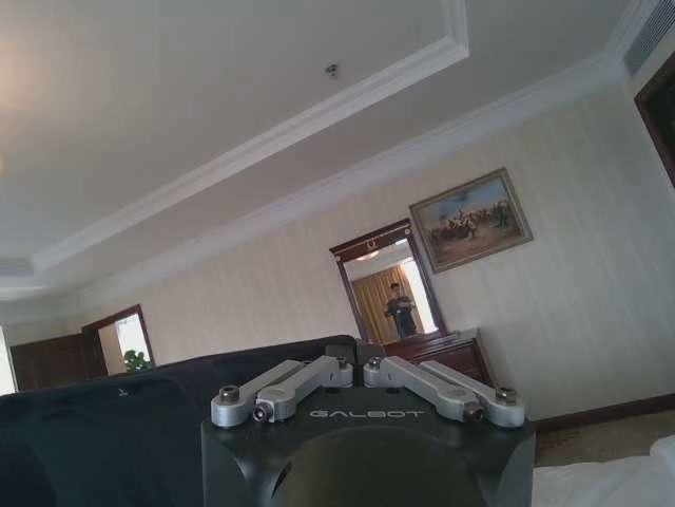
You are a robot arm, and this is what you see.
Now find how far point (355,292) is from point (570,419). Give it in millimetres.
It's about 1869 mm.
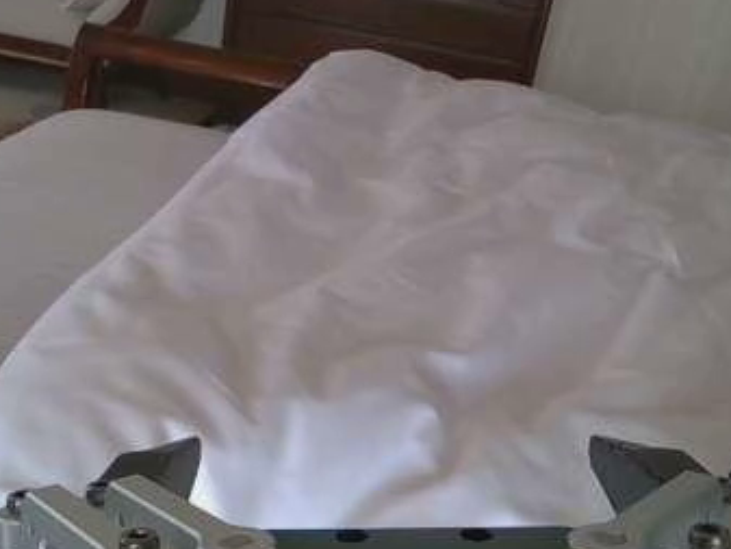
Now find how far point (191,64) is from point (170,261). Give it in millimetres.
It's about 1135 mm.
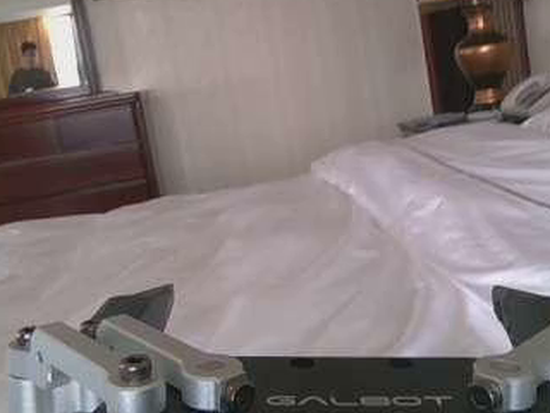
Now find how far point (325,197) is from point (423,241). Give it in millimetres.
It's about 463 mm.
